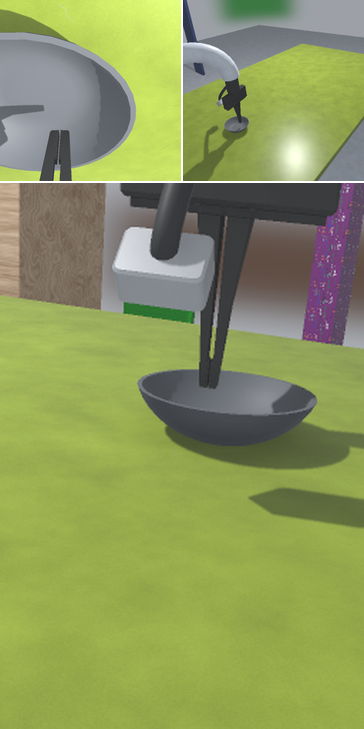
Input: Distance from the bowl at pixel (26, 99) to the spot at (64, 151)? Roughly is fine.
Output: 5 centimeters.
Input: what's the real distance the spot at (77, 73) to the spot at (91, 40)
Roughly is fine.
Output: 2 centimeters.
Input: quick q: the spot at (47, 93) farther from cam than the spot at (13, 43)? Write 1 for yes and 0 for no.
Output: 1
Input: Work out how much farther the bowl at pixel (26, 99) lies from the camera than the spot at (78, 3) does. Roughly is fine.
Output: 4 centimeters.
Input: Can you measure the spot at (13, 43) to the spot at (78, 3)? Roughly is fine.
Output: 4 centimeters.
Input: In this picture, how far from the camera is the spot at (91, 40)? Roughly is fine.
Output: 11 centimeters.
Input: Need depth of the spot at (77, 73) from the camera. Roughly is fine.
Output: 12 centimeters.
